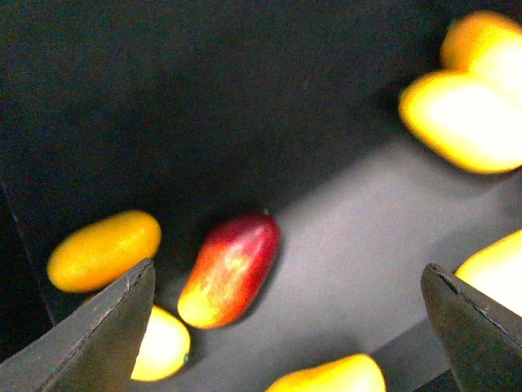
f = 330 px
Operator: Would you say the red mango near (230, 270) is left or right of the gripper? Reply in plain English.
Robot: To center on the red mango near (230, 270), the arm must translate left.
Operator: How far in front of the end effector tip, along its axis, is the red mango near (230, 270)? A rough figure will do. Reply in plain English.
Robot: The gripper's remaining advance to be level with the red mango near (230, 270) is 131 mm.
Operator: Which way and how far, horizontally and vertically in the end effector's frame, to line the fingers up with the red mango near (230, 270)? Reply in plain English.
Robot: To center the red mango near (230, 270) on the tool axis, the gripper moves 34 mm left and 118 mm down.
